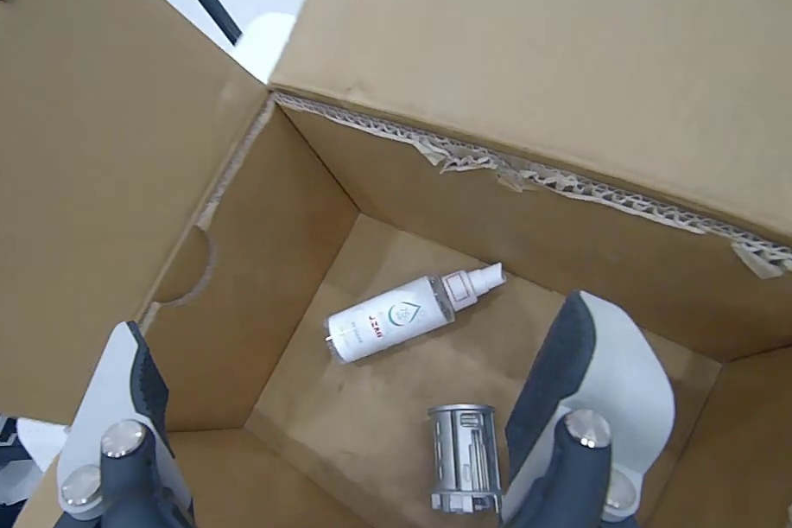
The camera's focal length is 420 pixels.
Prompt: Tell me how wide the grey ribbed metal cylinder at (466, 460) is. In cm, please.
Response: My estimate is 3.8 cm.

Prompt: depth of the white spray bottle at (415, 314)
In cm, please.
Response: It's 30.1 cm away.

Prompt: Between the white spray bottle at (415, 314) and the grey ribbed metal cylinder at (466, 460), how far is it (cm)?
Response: Roughly 10.0 cm in a straight line.

